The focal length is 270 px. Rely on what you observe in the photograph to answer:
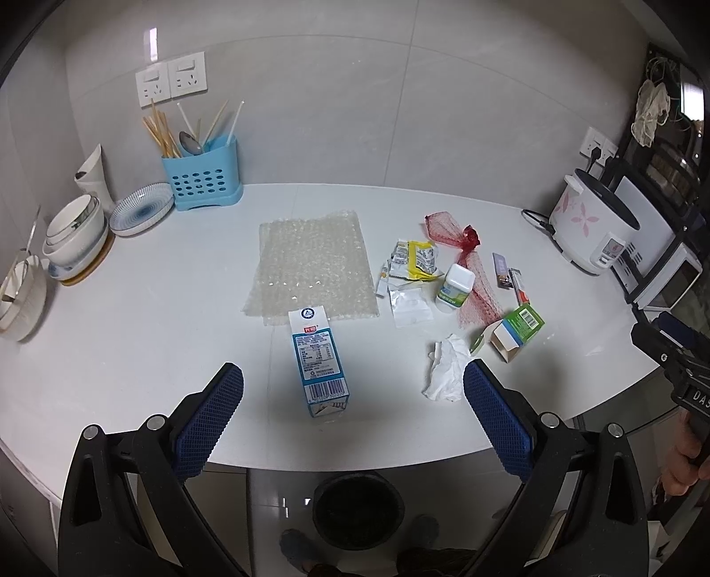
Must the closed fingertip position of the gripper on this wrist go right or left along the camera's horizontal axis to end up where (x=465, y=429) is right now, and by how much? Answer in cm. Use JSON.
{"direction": "right", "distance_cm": 14.2}

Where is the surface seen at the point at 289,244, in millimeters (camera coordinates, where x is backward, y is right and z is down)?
(-455, -106, -81)

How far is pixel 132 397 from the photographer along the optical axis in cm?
26.1

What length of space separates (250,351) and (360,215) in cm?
33.3

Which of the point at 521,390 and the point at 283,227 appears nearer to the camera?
the point at 521,390

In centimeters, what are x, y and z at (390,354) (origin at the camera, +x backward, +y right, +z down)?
(-34.9, 5.0, 8.1)

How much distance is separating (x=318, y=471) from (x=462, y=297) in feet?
0.943

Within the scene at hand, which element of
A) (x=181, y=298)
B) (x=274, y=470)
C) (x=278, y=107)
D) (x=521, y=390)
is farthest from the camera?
(x=278, y=107)

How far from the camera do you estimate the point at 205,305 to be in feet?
1.196

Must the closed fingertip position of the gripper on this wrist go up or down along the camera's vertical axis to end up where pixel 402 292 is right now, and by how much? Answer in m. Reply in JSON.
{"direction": "up", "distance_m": 0.034}

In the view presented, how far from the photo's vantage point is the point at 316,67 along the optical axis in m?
0.371

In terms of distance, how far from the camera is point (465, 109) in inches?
17.21

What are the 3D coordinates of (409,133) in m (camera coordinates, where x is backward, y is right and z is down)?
(-0.492, 0.120, -0.329)

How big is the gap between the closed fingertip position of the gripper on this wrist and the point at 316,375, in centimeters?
13.9

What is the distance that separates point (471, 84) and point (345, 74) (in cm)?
25.0

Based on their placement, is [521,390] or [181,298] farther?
[181,298]

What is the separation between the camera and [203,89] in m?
0.361

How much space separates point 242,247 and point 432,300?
0.329 meters

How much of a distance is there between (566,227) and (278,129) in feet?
2.282

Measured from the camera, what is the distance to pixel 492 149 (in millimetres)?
508

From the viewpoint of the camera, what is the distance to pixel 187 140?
14.50 inches

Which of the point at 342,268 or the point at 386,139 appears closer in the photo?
the point at 342,268

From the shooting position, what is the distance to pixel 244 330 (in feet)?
1.139

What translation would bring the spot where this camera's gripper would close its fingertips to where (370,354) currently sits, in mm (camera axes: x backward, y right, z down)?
(-215, 24, 45)

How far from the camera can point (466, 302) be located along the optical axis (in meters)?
0.412

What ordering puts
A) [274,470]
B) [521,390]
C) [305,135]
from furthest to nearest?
1. [305,135]
2. [521,390]
3. [274,470]

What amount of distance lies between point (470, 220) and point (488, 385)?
557 millimetres
